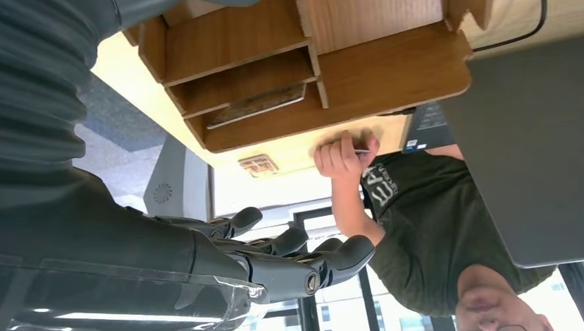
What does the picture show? A black robotic hand is near a wooden desk organizer on a table, with a person in a dark shirt sitting across from it.
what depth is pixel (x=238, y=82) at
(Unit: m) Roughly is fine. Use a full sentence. The camera sees pixel (x=238, y=82) at a depth of 0.21 meters.
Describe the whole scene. The view is upside down, with a dark robotic hand reaching in from the left beside a wooden organizer with compartments on a light tabletop. A person in a dark T-shirt sits at the table with a hand near the organizer, next to a large grey panel. Tall windows let in bright light behind them.
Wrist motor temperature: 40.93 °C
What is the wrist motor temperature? The wrist motor temperature is 40.93 °C.
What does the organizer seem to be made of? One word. Wood
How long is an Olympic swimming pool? 50 metres
